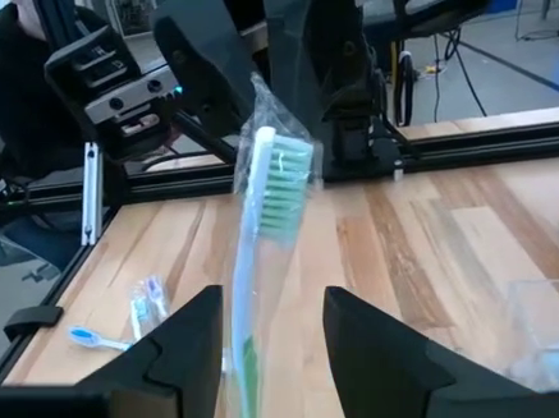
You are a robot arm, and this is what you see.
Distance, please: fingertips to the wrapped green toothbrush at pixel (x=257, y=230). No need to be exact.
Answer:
2 cm.
